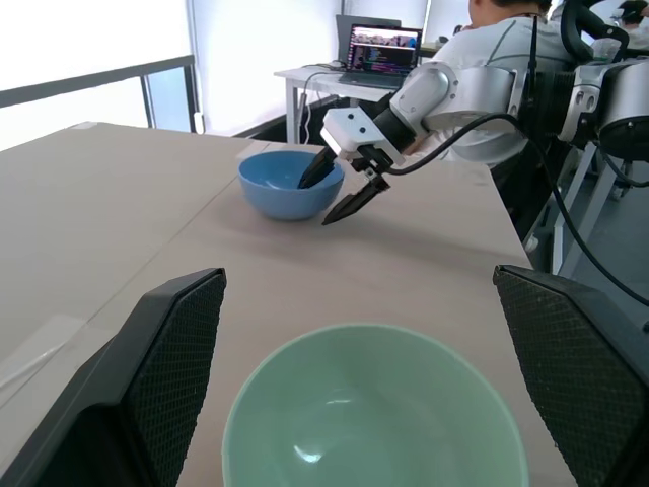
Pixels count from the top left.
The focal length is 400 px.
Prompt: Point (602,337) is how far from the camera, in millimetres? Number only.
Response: 65

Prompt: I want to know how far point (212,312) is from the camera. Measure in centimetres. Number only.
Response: 9.3

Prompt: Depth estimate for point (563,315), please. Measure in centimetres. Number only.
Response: 7.4

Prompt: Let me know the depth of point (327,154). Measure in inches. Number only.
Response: 17.4

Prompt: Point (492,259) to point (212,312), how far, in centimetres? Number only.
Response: 39.1

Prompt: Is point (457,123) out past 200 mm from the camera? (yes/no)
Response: Yes.

